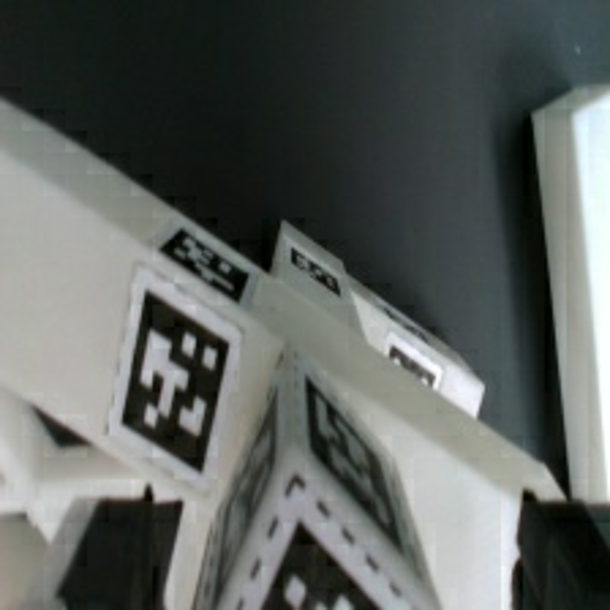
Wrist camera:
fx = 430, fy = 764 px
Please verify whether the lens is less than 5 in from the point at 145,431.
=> yep
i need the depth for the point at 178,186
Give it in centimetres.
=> The depth is 19 cm.
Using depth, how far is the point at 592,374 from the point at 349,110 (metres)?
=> It comes to 0.12 m.
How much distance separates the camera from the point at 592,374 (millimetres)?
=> 184 mm or so.
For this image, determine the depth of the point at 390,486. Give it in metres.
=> Approximately 0.09 m.
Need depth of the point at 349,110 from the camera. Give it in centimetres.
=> Depth: 19 cm.
